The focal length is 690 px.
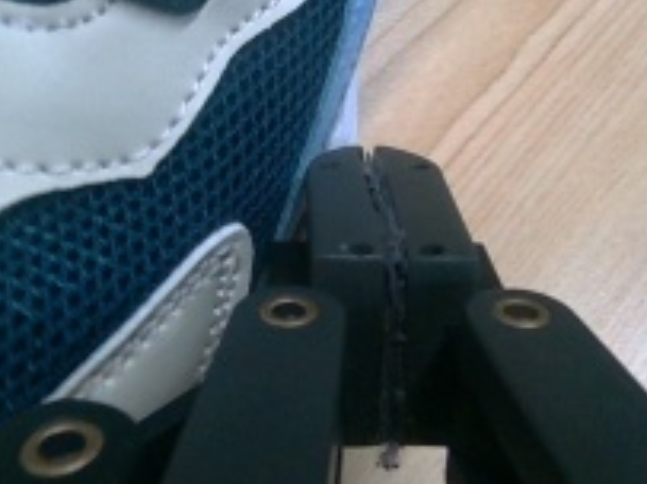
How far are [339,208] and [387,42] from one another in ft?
0.232

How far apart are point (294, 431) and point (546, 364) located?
0.026 metres

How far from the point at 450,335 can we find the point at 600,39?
11.8 centimetres

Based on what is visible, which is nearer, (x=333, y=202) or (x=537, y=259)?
(x=333, y=202)

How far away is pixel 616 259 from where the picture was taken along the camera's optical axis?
15.1cm

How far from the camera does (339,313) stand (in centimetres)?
7.6

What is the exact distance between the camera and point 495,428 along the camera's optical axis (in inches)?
2.70

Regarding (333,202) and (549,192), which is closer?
(333,202)

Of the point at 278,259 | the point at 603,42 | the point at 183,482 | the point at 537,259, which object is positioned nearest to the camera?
the point at 183,482

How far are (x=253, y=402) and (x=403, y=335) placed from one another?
1.04 inches

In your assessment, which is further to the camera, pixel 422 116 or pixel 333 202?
pixel 422 116

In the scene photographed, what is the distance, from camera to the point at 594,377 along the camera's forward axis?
6.6cm

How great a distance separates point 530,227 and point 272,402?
9.9 centimetres

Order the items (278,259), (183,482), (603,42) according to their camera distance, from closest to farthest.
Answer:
(183,482)
(278,259)
(603,42)

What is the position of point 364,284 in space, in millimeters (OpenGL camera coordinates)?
(5, -5, -83)

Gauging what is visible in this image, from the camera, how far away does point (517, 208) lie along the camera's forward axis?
0.485 ft

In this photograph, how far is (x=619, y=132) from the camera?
162 millimetres

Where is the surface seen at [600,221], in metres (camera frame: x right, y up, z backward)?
(0.061, 0.005, -0.153)

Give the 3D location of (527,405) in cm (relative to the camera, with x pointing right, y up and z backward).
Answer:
(1.8, -1.5, -6.2)

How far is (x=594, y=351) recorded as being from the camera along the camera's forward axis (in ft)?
0.229

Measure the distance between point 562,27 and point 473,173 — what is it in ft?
0.164

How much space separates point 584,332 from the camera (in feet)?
0.240

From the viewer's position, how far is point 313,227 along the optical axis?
0.294ft
